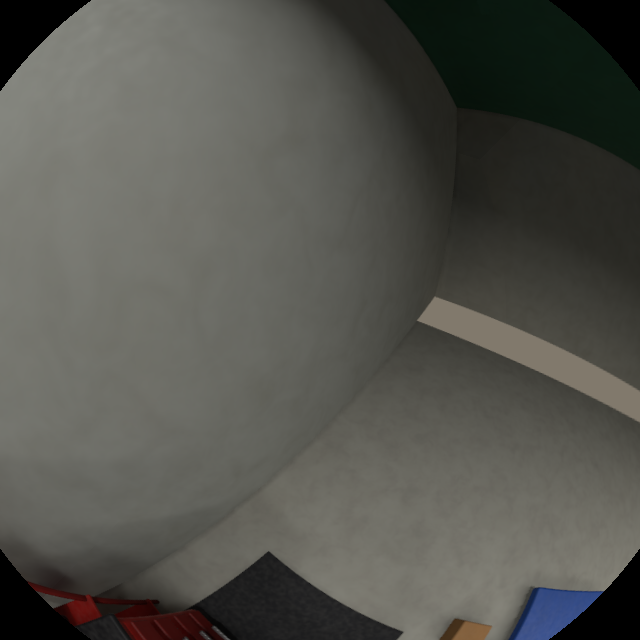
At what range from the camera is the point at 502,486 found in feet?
5.428

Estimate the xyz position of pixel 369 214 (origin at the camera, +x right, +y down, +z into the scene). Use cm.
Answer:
(40.0, -85.2, 175.8)

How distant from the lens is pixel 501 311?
4.519 metres

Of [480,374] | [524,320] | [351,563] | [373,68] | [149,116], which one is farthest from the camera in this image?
[524,320]

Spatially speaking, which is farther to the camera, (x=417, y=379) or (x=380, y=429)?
(x=417, y=379)

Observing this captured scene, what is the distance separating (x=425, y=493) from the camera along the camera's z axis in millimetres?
1824

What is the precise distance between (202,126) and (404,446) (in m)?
3.146

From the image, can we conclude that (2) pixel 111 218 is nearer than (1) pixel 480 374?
Yes

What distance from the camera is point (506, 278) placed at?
4.162 metres

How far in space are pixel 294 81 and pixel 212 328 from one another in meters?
1.334

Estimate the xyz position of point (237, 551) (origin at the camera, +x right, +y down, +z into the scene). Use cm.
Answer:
(-75.1, 210.9, 132.3)

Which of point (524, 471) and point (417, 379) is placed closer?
point (524, 471)

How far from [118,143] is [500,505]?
384.9 centimetres

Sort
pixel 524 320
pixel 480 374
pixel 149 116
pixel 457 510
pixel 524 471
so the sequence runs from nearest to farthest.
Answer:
pixel 149 116, pixel 457 510, pixel 524 471, pixel 480 374, pixel 524 320

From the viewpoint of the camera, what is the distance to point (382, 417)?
2.728 m

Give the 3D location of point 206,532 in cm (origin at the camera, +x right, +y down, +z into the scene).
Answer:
(-108.9, 203.9, 143.1)

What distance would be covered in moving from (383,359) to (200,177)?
132.51 inches

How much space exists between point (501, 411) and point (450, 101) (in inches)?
217.26

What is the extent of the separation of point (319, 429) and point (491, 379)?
9.554ft

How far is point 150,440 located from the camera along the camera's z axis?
880mm

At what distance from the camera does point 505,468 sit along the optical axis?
6.020 ft

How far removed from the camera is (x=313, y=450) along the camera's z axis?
7.749 ft

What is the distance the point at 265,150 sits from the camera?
2.860ft
